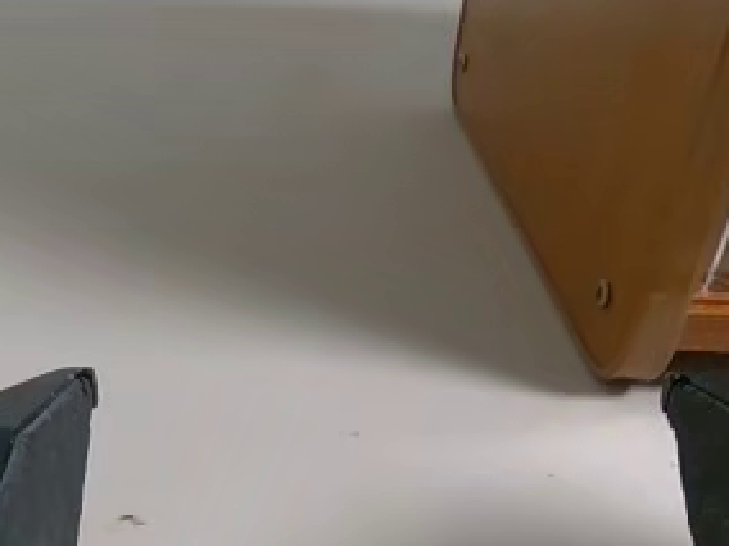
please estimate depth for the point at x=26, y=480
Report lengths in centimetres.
roughly 8.2 centimetres
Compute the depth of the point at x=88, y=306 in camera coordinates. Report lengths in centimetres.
roughly 20.1 centimetres
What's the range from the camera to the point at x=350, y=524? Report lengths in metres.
roughly 0.157 metres
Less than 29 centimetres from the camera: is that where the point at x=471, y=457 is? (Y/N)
Y
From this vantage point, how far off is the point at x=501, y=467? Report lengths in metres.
roughly 0.174 metres
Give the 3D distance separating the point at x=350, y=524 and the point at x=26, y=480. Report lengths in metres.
roughly 0.083 metres
